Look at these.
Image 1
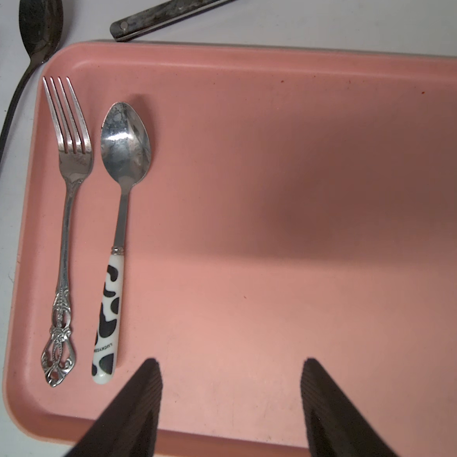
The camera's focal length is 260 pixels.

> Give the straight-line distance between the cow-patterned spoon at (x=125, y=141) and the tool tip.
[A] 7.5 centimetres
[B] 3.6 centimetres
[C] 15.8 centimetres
C
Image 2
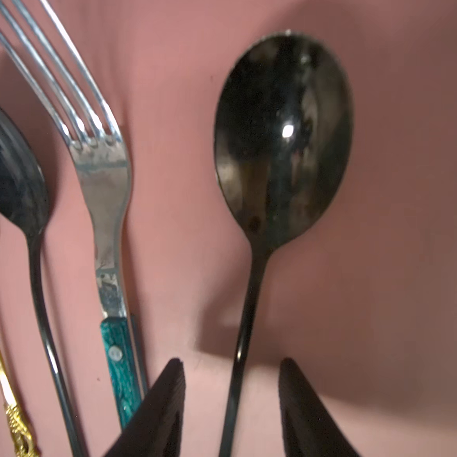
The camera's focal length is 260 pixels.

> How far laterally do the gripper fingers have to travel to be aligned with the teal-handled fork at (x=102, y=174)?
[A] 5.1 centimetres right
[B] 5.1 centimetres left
B
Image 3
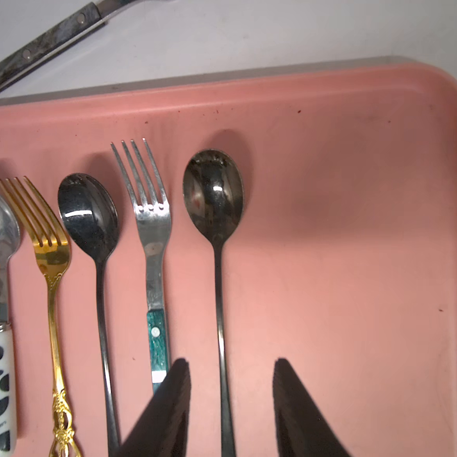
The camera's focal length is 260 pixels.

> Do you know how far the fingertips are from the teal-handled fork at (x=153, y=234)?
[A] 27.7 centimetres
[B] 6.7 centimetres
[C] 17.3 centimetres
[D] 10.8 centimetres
D
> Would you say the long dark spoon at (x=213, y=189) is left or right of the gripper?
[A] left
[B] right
A
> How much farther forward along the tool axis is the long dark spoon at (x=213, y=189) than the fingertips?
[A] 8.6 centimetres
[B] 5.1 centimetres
A
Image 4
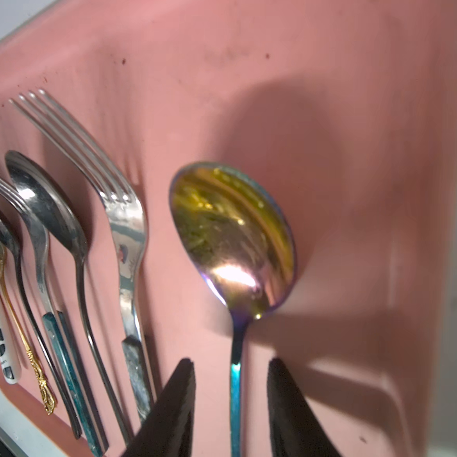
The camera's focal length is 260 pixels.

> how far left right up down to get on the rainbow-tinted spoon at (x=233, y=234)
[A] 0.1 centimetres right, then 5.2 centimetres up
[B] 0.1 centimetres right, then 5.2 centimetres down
A
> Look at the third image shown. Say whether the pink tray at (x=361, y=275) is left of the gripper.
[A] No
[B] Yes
A
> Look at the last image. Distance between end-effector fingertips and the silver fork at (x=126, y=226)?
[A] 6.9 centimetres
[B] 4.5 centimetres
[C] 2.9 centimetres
A
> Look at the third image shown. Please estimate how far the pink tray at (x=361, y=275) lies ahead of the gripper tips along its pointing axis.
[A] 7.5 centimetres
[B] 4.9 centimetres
A
